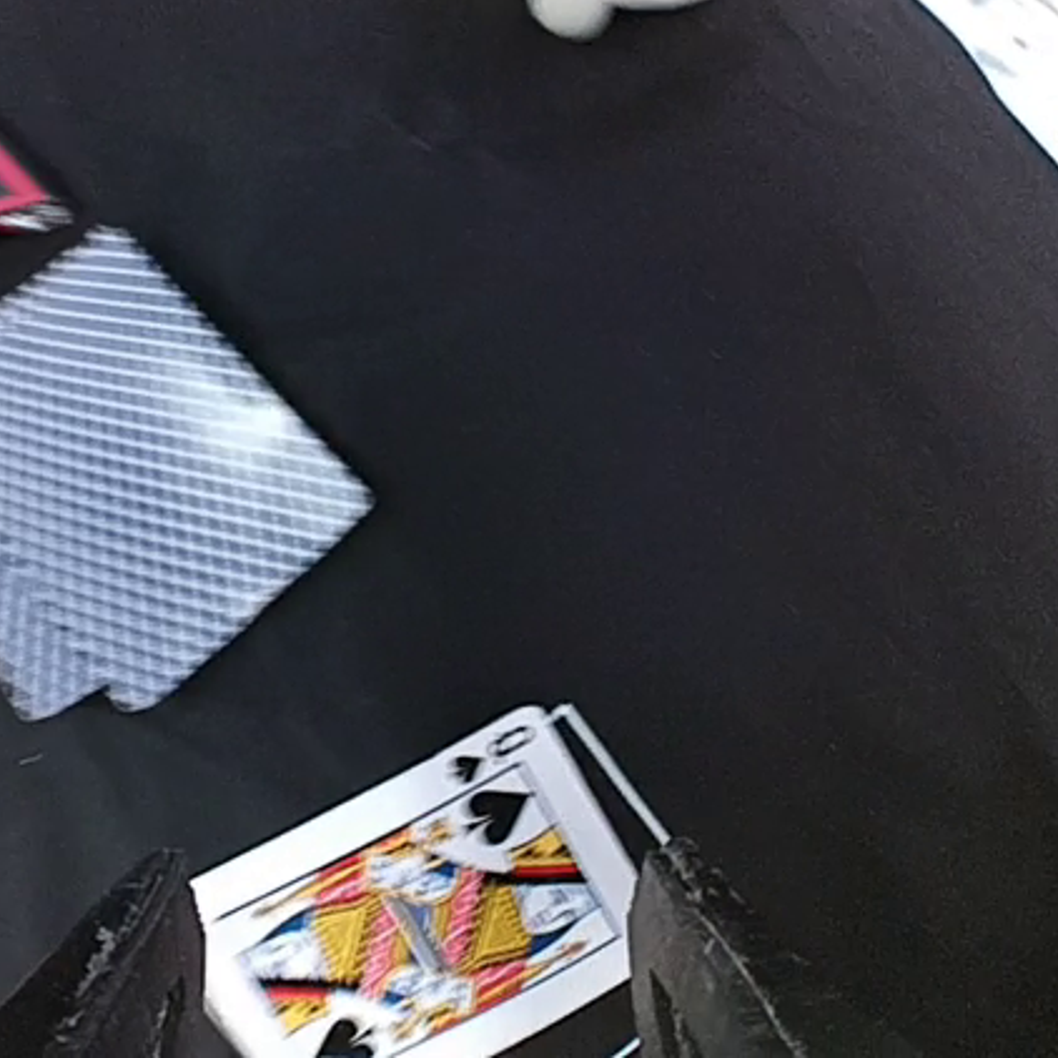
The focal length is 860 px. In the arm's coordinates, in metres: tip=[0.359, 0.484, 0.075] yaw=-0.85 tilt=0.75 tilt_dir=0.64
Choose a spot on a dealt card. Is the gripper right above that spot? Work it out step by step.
Dealt card: at (437, 918)
Spot straight below the gripper: (390, 825)
Gap right in the picture ≈ 0.009 m
Gap up in the picture ≈ -0.019 m
Picture right, in the arm's axes = (cos(yaw), sin(yaw)) = (cos(-0.85), sin(-0.85)) = (0.660, -0.751)
Picture up, in the arm's axes = (-sin(yaw), cos(yaw)) = (0.751, 0.660)
Move = gap right × picture right + gap up × picture up = 0.009 × (0.660, -0.751) + (-0.019) × (0.751, 0.660) = (-0.008, -0.019) m
New position = tip + move = (0.359, 0.484) + (-0.008, -0.019) = (0.351, 0.465) m
Distance to move = √((-0.008)² + (-0.019)²) = 0.021 m
Lined up (within 0.02 m)? 0.021 ≥ 0.02, so no
